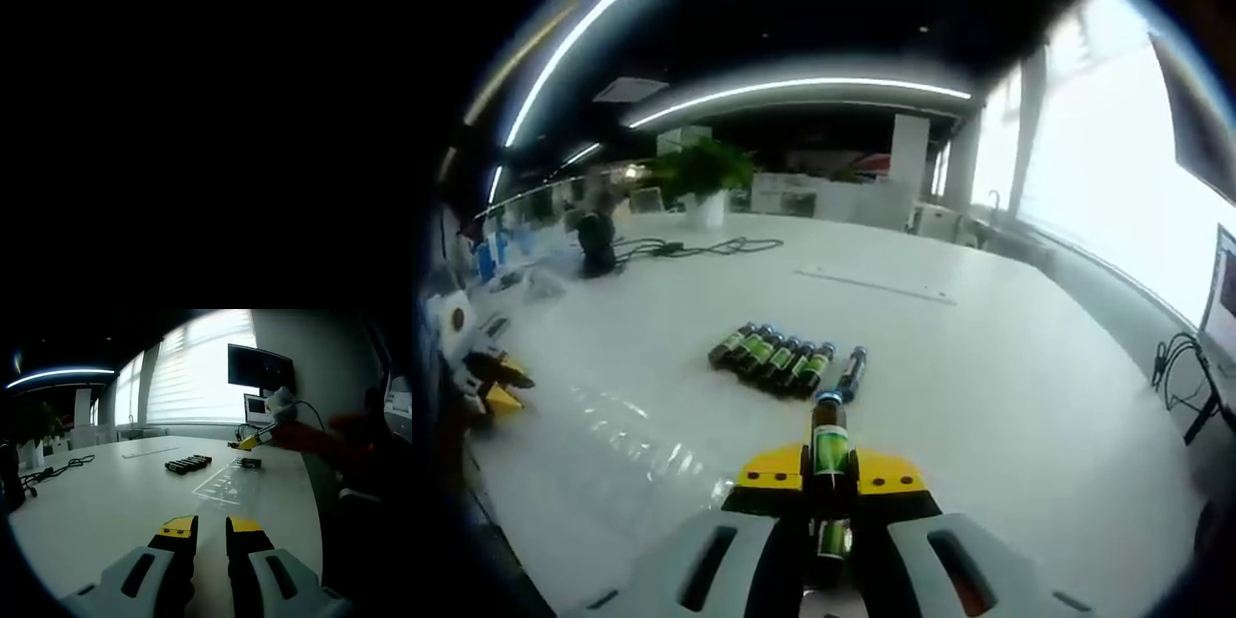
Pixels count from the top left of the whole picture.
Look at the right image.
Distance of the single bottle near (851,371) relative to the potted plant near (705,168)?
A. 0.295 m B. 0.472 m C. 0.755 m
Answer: C. 0.755 m
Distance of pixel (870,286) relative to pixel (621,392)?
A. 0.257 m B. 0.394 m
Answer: B. 0.394 m
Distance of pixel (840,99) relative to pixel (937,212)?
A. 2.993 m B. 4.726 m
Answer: A. 2.993 m
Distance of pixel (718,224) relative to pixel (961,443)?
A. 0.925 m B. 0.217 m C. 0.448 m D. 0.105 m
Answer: A. 0.925 m
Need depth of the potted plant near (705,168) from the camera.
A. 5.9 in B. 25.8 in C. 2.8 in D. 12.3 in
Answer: B. 25.8 in
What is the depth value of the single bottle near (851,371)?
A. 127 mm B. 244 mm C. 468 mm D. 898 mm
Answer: B. 244 mm
